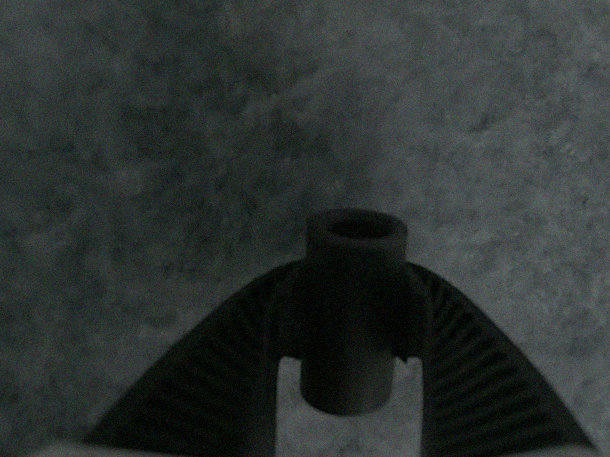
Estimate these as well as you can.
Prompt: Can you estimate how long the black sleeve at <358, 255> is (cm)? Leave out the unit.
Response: 3.8

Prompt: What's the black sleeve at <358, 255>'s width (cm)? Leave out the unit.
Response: 2.4

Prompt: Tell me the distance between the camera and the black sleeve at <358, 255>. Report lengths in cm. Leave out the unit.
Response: 10.6

